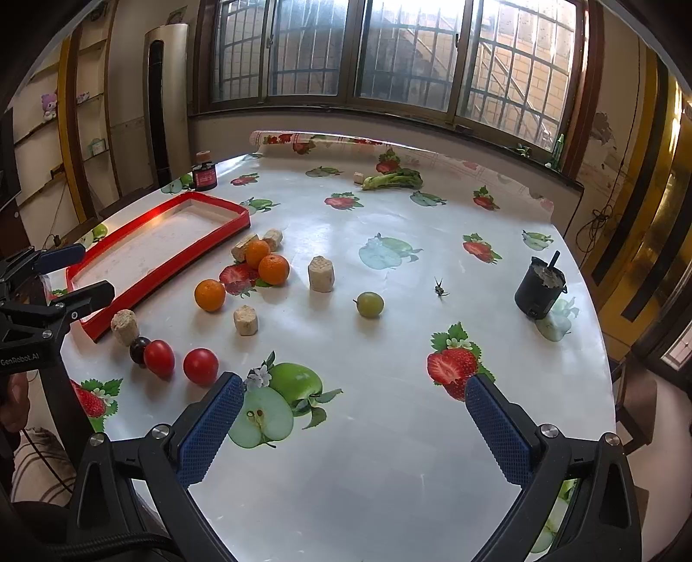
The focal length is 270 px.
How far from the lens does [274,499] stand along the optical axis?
0.143 m

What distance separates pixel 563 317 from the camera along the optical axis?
0.947ft

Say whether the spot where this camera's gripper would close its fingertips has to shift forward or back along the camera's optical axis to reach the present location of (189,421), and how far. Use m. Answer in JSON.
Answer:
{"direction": "back", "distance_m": 0.061}

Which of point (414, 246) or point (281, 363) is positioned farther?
point (414, 246)

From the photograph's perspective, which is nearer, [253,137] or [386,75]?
[253,137]

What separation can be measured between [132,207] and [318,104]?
134.3 cm

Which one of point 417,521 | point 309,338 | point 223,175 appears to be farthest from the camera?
point 223,175

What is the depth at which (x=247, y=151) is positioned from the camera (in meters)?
1.601

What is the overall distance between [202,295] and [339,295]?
0.152 meters

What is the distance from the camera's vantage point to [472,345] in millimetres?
264

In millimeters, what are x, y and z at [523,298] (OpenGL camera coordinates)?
(229, -2, -306)

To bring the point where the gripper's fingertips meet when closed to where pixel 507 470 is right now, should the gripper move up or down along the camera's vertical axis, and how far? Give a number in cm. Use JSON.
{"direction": "down", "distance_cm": 2.1}

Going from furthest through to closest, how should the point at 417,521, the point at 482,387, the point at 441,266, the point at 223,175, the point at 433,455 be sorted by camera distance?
1. the point at 223,175
2. the point at 441,266
3. the point at 433,455
4. the point at 417,521
5. the point at 482,387

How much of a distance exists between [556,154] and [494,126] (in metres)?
0.389

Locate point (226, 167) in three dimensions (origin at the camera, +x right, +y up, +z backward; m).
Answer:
(-0.351, 0.360, -0.615)

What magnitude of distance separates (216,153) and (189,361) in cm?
214.5

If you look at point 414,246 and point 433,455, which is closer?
point 433,455

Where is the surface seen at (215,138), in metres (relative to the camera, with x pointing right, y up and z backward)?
(-1.077, 1.249, -1.602)

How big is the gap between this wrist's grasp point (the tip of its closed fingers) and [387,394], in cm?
10.4

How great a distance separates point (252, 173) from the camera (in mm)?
593

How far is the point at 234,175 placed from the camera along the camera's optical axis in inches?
23.00

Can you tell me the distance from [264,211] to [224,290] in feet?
0.746

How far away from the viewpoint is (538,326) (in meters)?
0.291

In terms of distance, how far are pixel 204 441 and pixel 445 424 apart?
0.628 feet

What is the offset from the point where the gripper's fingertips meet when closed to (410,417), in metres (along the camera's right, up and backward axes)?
(0.047, -0.063, -0.073)

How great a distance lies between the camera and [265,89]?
1.369 meters

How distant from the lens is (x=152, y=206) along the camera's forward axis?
44.1 centimetres
